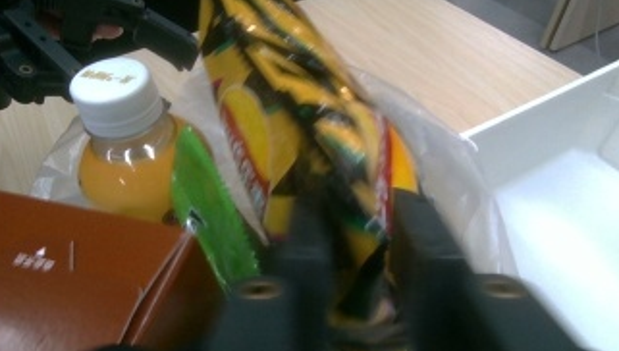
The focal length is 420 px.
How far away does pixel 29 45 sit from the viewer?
0.22 meters

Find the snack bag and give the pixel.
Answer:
(317, 147)

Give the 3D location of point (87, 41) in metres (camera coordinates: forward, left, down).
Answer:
(0.276, 0.142, -0.086)

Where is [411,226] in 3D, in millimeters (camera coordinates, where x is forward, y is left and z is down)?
(86, -21, 11)

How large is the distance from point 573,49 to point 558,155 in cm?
157.5

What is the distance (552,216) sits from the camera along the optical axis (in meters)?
0.31

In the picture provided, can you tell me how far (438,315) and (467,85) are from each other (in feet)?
1.30

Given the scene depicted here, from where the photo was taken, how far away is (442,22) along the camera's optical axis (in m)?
0.52

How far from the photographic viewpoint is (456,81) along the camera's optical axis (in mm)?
433

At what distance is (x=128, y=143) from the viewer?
0.17 meters

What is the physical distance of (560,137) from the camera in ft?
1.08

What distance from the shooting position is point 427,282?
0.245 ft

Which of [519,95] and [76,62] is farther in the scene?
[519,95]

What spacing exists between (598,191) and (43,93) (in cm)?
38.7

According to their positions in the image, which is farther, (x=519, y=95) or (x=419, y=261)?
(x=519, y=95)

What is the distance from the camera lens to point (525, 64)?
17.79 inches

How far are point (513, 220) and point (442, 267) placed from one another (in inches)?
10.62

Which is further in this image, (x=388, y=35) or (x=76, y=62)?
(x=388, y=35)
